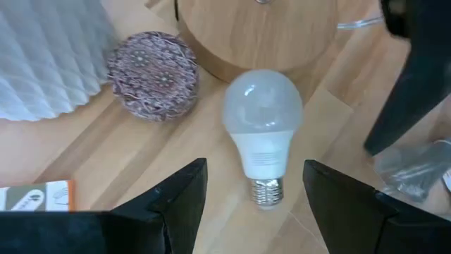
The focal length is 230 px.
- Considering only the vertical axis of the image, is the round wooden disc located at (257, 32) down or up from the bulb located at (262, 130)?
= up
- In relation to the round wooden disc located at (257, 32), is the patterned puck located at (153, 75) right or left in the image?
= left
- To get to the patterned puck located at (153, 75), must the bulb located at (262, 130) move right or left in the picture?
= left
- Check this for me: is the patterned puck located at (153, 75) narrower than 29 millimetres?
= no
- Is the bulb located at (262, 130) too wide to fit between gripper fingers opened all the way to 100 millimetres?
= no
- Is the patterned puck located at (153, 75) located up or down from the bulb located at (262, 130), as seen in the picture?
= up
